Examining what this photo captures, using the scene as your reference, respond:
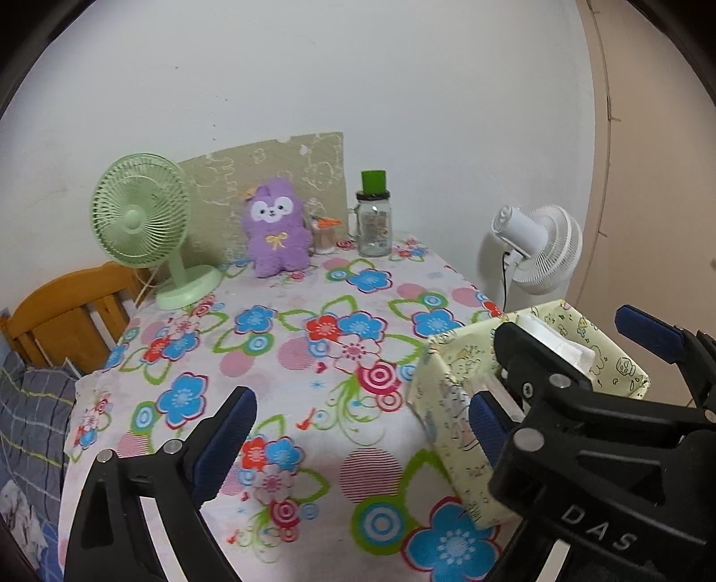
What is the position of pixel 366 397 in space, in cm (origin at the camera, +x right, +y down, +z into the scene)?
(0.6, 9.3, 29.4)

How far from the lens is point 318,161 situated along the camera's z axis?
57.6cm

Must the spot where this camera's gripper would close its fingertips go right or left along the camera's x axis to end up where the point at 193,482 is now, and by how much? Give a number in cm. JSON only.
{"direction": "left", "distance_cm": 5.0}

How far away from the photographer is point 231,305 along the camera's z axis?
470 mm

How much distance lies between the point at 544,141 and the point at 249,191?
3.142 ft

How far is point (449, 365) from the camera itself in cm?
24.2

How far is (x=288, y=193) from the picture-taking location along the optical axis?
1.815ft

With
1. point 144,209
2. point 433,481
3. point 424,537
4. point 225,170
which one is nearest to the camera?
point 424,537

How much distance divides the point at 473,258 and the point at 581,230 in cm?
68.0

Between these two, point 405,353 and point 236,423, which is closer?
point 236,423

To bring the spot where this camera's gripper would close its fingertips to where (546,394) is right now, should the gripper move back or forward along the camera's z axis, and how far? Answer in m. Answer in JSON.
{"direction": "back", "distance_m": 0.070}

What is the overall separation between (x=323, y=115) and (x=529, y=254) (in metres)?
0.660

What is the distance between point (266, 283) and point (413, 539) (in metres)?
0.495

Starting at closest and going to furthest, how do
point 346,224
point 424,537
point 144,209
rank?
point 424,537 → point 144,209 → point 346,224

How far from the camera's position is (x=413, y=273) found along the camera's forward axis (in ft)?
1.725

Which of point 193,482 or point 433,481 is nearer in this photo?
point 193,482

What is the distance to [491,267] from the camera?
894 mm

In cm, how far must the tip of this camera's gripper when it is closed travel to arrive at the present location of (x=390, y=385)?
18.6

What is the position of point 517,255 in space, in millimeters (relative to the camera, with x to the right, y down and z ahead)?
(452, -165, 692)

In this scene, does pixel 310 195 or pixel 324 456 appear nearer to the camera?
pixel 324 456

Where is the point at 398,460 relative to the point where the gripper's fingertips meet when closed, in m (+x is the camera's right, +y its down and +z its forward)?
(0.035, 0.103, 0.099)

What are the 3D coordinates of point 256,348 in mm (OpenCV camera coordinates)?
(-148, 50, 370)

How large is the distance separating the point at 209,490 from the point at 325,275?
49.0cm

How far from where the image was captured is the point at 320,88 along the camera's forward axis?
47.2cm

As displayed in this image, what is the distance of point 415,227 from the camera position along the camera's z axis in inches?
29.03

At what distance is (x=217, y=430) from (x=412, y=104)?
0.752m

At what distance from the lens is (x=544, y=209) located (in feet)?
2.162
